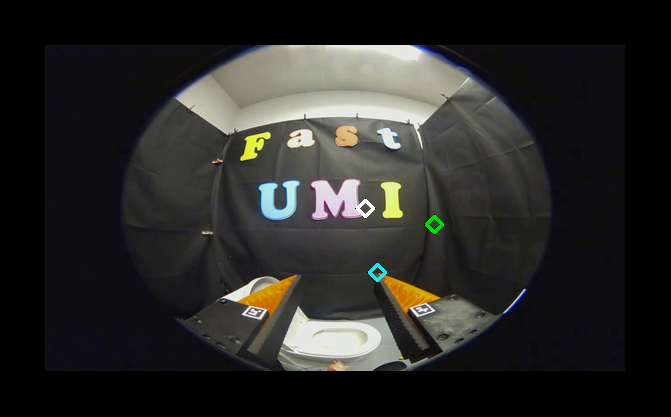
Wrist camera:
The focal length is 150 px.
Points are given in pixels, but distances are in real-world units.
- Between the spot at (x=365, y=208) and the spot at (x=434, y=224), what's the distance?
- 57.6 cm.
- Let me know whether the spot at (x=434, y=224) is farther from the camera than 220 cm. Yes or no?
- No.
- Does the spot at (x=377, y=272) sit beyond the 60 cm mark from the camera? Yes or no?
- Yes.
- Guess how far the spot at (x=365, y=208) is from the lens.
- 105.1 cm.
